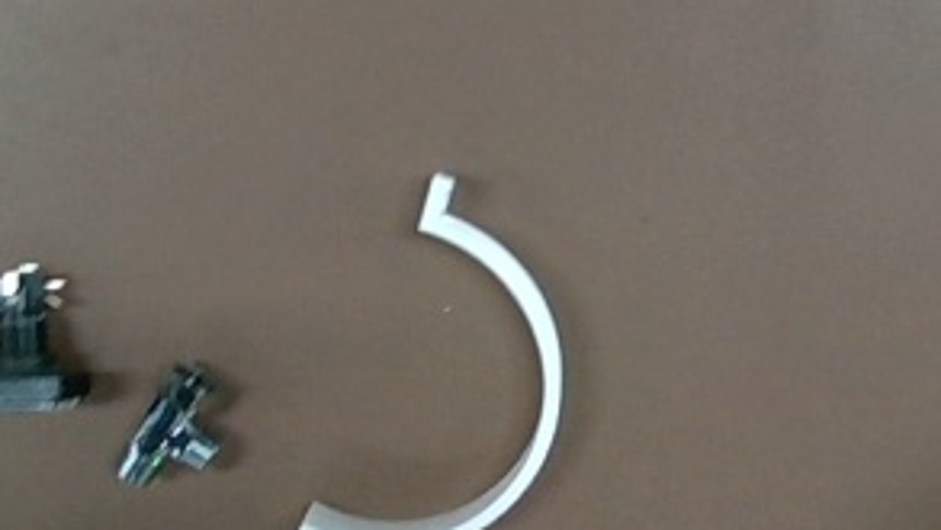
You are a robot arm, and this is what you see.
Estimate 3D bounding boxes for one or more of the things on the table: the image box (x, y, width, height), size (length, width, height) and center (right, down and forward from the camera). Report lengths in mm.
1. small metal connector: [119, 363, 103, 122]; [60, 36, 16]; [-132, 77, 582] mm

